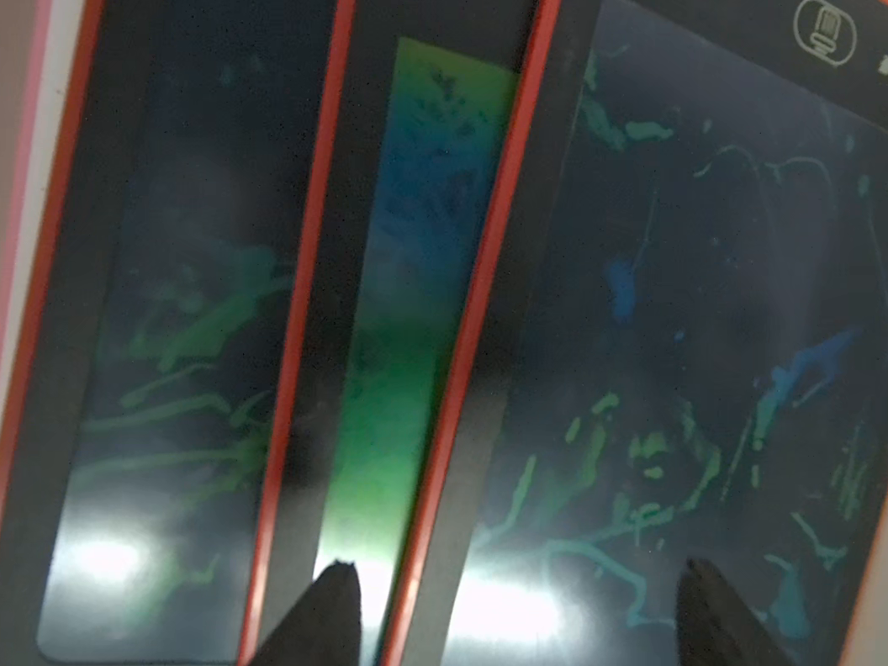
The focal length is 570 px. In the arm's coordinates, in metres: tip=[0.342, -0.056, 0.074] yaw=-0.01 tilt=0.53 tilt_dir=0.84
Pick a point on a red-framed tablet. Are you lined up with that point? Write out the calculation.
Red-framed tablet: at (753, 123)
Spot straight below the gripper: (457, 515)
Error right in the image: about 0.071 m
Error up in the image: about 0.081 m
Image right, in the arm's axes = (cos(yaw), sin(yaw)) = (cos(-0.01), sin(-0.01)) = (1.000, -0.010)
Image up, in the arm's axes = (-sin(yaw), cos(yaw)) = (0.010, 1.000)
Move = error right * image right + error up * image up = 0.071 * (1.000, -0.010) + 0.081 * (0.010, 1.000) = (0.072, 0.080) m
Target = tip + move = (0.342, -0.056) + (0.072, 0.080) = (0.414, 0.024) m
Length of the move = sqrt(0.072^2 + 0.080^2) = 0.108 m
Lined up (within 0.02 m)? 0.108 >= 0.02, so no
